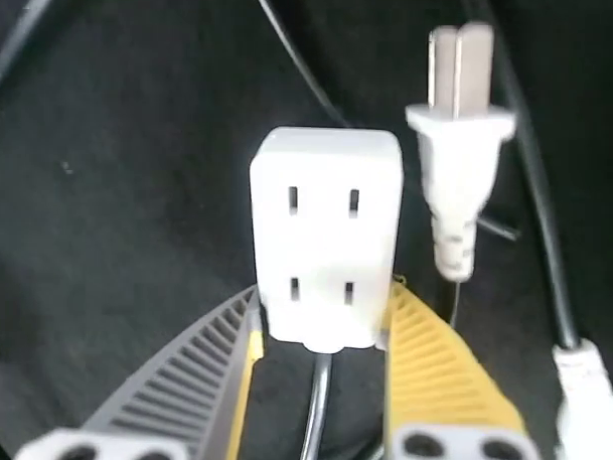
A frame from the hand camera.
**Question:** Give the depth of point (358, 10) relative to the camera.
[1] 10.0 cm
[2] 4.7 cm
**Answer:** [1] 10.0 cm

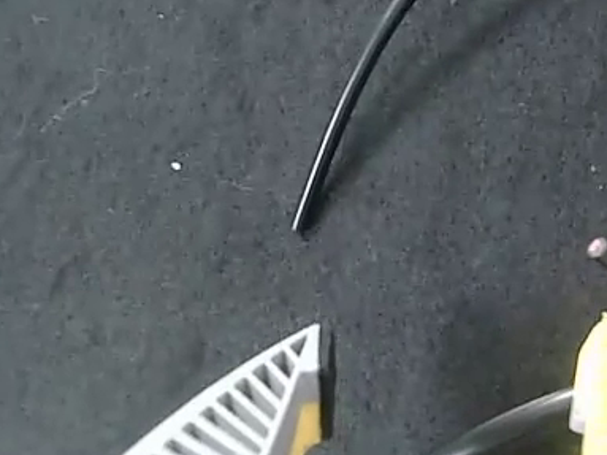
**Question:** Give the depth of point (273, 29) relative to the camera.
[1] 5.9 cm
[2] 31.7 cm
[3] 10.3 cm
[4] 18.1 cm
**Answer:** [4] 18.1 cm

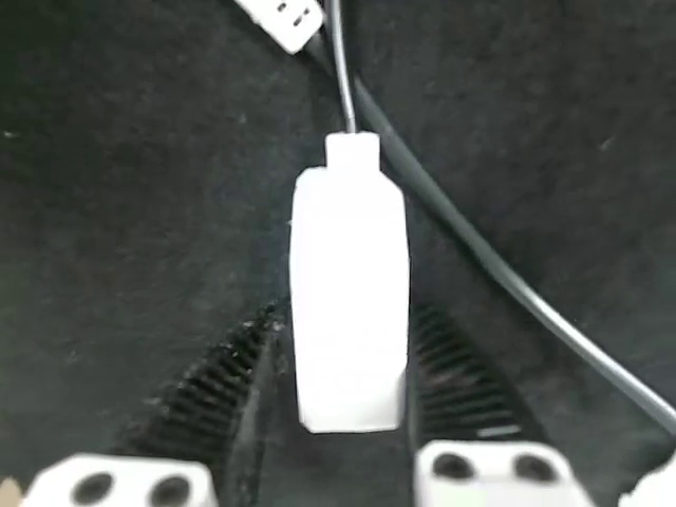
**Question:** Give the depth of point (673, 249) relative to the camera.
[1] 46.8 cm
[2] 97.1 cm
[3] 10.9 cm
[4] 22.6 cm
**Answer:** [3] 10.9 cm

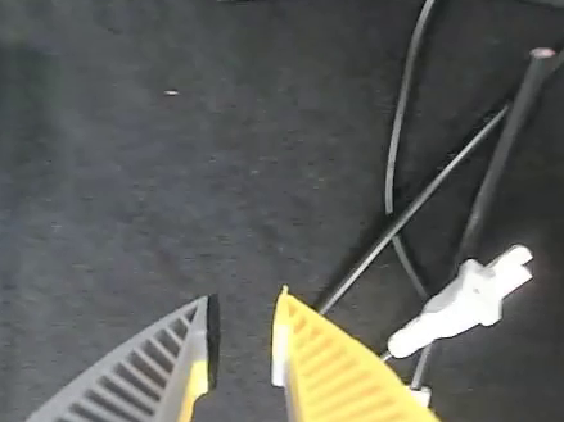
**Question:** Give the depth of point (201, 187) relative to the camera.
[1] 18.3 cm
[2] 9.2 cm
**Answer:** [1] 18.3 cm

